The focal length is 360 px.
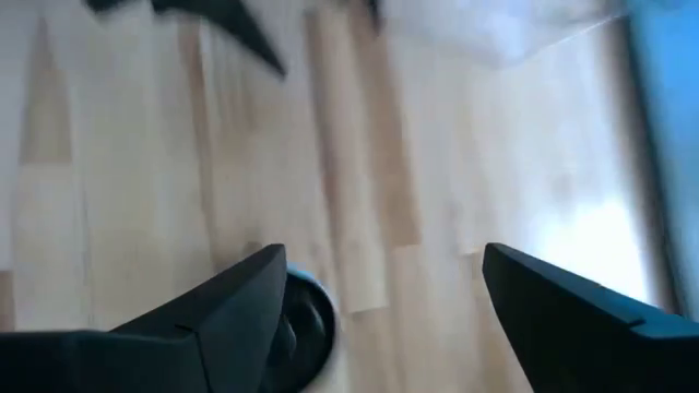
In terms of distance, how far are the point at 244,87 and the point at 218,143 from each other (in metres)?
0.054

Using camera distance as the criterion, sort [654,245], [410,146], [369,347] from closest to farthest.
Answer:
1. [369,347]
2. [410,146]
3. [654,245]

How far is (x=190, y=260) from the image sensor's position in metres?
0.273

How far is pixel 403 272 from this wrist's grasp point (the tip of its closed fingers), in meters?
0.227

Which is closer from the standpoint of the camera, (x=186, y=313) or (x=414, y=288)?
(x=186, y=313)

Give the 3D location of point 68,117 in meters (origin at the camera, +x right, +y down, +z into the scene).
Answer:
(-0.212, -0.059, 0.258)

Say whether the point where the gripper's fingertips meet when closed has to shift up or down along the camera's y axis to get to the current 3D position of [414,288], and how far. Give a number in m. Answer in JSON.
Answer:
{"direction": "down", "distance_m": 0.067}

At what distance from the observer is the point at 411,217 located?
1.105ft

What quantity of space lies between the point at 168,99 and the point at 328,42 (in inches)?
5.90

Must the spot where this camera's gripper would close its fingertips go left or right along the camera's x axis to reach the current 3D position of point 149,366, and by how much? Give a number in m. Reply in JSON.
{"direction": "left", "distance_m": 0.038}

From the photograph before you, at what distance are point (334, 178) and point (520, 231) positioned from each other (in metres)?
0.210

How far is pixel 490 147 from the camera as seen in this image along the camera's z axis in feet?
1.234

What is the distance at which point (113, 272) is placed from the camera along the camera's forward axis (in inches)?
10.06

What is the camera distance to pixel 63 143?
25.5 cm

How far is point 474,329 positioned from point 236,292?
12.83 inches

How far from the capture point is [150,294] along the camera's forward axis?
0.261m

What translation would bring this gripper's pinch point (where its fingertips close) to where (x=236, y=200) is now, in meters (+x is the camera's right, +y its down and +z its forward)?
(-0.108, -0.016, 0.180)

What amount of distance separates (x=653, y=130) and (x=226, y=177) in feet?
1.690

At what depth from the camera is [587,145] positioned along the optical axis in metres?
0.422

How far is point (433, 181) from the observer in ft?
1.144

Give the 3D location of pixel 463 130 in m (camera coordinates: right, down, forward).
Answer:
(0.113, -0.070, 0.367)

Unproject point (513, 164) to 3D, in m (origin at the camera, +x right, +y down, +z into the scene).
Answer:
(0.173, -0.036, 0.383)

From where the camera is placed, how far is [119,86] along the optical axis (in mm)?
271

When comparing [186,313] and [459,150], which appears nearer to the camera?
[186,313]

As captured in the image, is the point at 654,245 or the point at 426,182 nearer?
the point at 426,182

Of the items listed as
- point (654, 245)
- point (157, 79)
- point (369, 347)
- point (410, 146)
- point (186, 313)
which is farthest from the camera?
point (654, 245)

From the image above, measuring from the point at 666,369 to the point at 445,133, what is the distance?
325 millimetres
